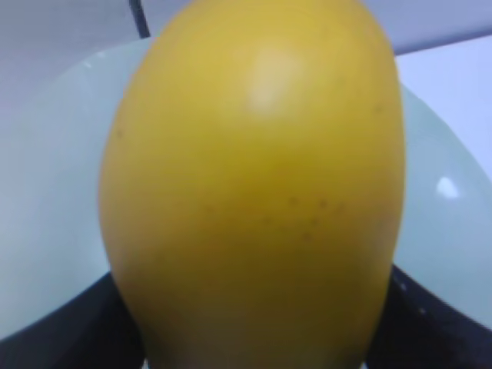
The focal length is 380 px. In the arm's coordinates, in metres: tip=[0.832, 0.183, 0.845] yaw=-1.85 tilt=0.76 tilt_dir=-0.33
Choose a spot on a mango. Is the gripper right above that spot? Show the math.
Mango: at (253, 184)
Spot straight below the gripper: (254, 282)
Gap right in the image ≈ -0.006 m
Gap up in the image ≈ 0.009 m
Image right, in the arm's axes = (cos(yaw), sin(yaw)) = (cos(-1.85), sin(-1.85)) = (-0.276, -0.961)
Image up, in the arm's axes = (-sin(yaw), cos(yaw)) = (0.961, -0.276)
Move = gap right * image right + gap up * image up = -0.006 * (-0.276, -0.961) + 0.009 * (0.961, -0.276) = (0.010, 0.003) m
Goal = tip + move = (0.832, 0.183) + (0.010, 0.003) = (0.842, 0.186) m
Distance to move = sqrt(0.010^2 + 0.003^2) = 0.010 m
Lined up (within 0.02 m)? 0.010 < 0.02, so yes
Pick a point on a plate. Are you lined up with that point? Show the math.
Plate: at (54, 192)
Spot straight below the gripper: (254, 282)
Gap right in the image ≈ -0.080 m
Gap up in the image ≈ 0.036 m
Image right, in the arm's axes = (cos(yaw), sin(yaw)) = (cos(-1.85), sin(-1.85)) = (-0.276, -0.961)
Image up, in the arm's axes = (-sin(yaw), cos(yaw)) = (0.961, -0.276)
Move = gap right * image right + gap up * image up = -0.080 * (-0.276, -0.961) + 0.036 * (0.961, -0.276) = (0.057, 0.067) m
Goal = tip + move = (0.832, 0.183) + (0.057, 0.067) = (0.889, 0.250) m
Distance to move = sqrt(0.057^2 + 0.067^2) = 0.088 m
Lined up (within 0.02 m)? 0.088 >= 0.02, so no
